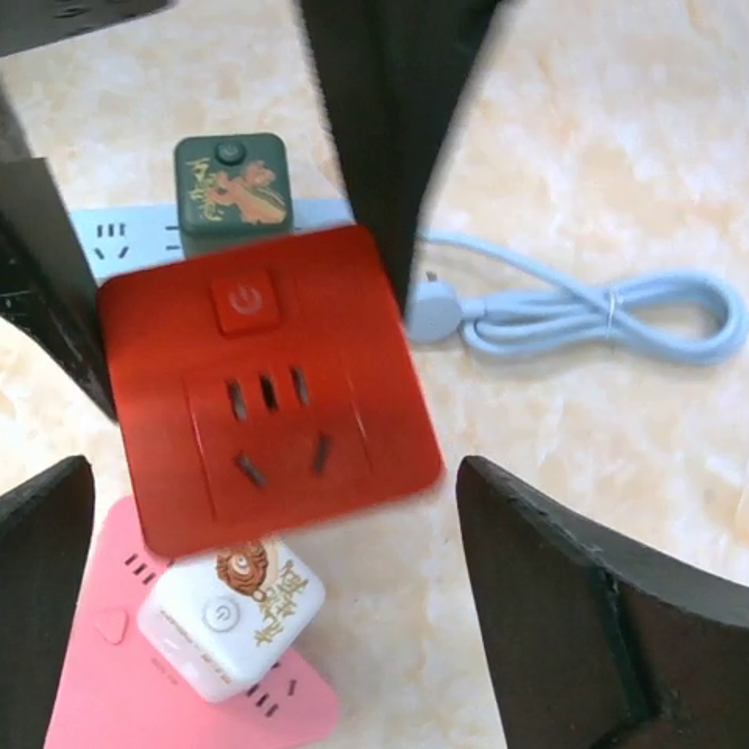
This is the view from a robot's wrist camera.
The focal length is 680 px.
[request] Which is horizontally closer to the image's right edge, the socket at [266, 383] or the plug at [433, 308]?
Options: the plug | the socket
[reply] the plug
[request] Which direction, left or right, should a viewer glance to move from the plug at [433, 308] over to the socket at [266, 383] in this picture?
Options: right | left
[reply] left
